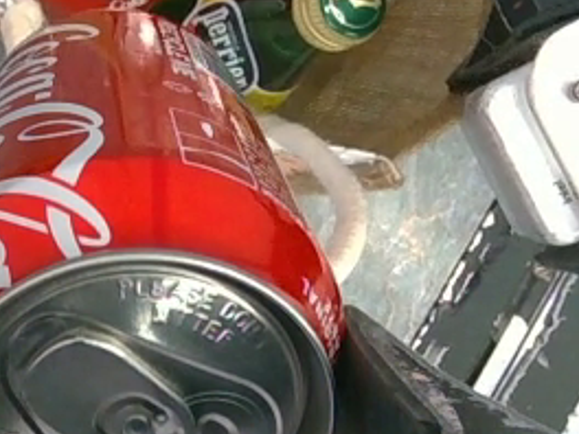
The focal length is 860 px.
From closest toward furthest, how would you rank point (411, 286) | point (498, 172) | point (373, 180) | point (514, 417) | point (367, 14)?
point (514, 417), point (498, 172), point (367, 14), point (373, 180), point (411, 286)

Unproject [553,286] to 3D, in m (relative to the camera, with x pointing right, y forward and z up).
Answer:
(0.154, 0.540, -0.041)

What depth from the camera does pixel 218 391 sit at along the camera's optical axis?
0.115 metres

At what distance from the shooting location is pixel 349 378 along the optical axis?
0.125m

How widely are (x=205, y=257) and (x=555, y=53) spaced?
0.404ft

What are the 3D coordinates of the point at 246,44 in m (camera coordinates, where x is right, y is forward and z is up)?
(-0.016, 0.318, 0.064)

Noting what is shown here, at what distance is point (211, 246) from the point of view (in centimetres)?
10.7

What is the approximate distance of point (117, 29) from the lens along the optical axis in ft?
0.551

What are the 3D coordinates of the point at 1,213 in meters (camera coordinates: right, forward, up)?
(-0.038, 0.108, 0.000)

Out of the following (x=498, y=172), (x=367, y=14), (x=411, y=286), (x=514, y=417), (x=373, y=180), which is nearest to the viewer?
(x=514, y=417)

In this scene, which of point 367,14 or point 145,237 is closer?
point 145,237

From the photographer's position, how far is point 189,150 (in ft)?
0.389

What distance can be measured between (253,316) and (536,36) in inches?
6.78

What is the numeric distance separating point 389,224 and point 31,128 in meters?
0.386

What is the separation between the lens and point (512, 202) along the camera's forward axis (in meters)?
0.216

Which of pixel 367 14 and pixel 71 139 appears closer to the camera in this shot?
pixel 71 139

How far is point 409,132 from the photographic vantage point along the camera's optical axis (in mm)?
331

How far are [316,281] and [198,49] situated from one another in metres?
0.074

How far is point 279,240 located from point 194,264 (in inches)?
0.60

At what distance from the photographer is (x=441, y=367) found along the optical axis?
517 mm

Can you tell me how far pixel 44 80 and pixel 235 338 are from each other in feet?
0.204

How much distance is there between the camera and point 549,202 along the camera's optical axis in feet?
0.673
